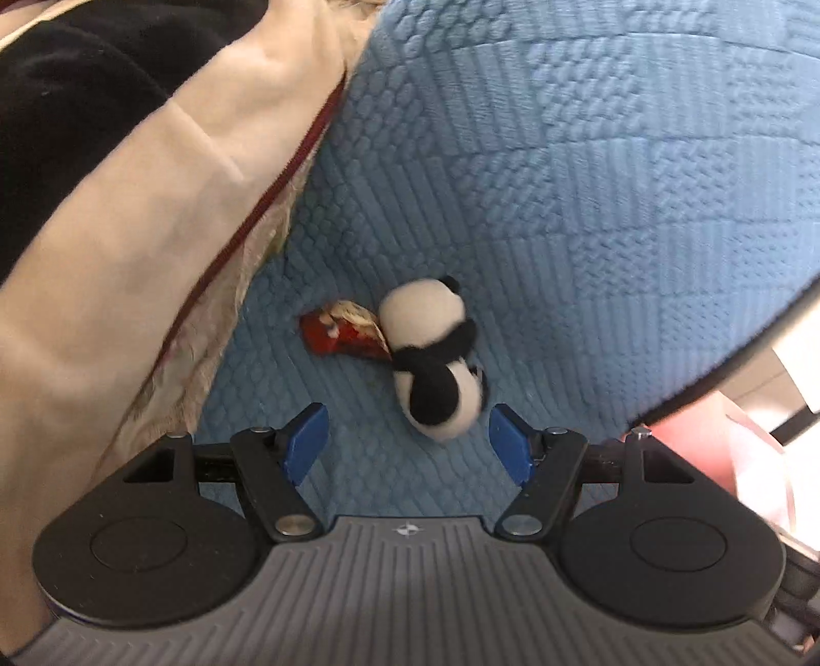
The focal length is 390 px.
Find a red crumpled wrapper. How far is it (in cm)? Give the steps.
Pixel: (341, 333)
Edges: (298, 324), (381, 332)
Apparent span = √((381 - 298)² + (332 - 324)²) = 83 px
Real span ≈ 5.5 cm
Depth = focal length · real span / apparent span = 390 · 5.5 / 83 = 25.8 cm
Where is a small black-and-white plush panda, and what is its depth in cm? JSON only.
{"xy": [436, 359], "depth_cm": 22.4}
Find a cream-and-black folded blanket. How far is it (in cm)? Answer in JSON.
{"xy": [128, 205], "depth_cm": 8.7}
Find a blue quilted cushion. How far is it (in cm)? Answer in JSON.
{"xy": [615, 205], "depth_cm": 20.5}
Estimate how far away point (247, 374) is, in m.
0.217
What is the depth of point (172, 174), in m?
0.100
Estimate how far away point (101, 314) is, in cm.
8.5
